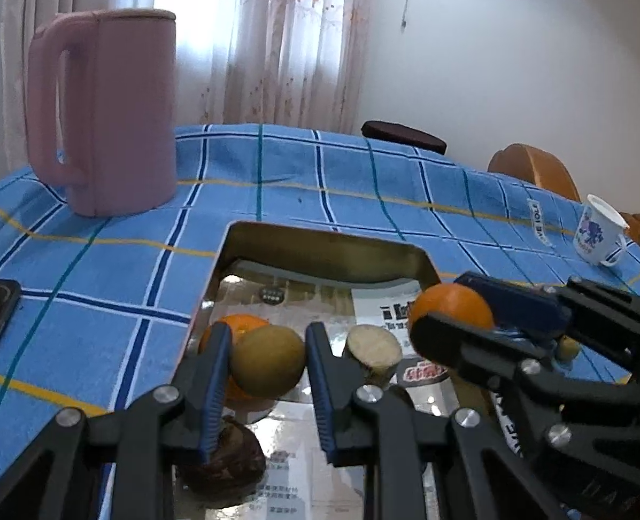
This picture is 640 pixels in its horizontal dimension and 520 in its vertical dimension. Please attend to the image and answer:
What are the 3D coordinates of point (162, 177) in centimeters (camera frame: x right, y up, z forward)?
(-16.7, 9.0, 31.4)

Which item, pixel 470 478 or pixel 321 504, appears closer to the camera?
pixel 470 478

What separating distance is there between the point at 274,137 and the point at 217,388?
0.391m

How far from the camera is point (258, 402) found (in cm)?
15.2

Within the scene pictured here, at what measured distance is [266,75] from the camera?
50.23 inches

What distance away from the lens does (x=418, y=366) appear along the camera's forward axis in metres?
0.198

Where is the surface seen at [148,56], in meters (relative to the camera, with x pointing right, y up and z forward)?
(-0.153, 0.193, 0.232)

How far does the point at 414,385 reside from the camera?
186mm

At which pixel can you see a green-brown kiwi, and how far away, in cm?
(268,358), 10.1 cm

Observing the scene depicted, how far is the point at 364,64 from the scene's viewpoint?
88.52 inches

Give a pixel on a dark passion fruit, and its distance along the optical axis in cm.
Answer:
(230, 459), 11.0 cm

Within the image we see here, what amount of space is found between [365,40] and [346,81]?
0.403m

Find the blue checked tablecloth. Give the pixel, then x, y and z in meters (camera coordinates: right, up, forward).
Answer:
[75,270], at (-0.188, -0.010, 0.202)

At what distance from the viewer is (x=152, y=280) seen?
214 millimetres

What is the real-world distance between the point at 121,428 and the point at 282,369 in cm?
5.5

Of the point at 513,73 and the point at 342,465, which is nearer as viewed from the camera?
the point at 342,465

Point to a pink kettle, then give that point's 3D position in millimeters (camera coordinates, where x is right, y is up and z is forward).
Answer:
[107, 109], at (-190, 139, 229)

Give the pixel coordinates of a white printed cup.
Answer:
[599,232]

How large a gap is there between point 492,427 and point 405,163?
42.8cm

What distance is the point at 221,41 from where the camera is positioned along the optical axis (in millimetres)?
1027

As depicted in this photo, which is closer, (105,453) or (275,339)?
(105,453)

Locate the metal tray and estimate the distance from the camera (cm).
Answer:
(321, 248), 24.2 cm

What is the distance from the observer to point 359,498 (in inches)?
4.88
